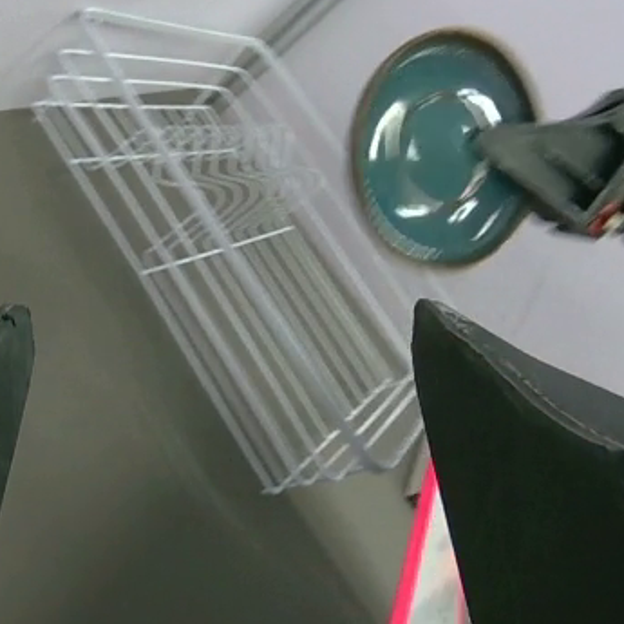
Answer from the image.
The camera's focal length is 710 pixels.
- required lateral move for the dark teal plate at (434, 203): right
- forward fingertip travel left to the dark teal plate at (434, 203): 20 cm
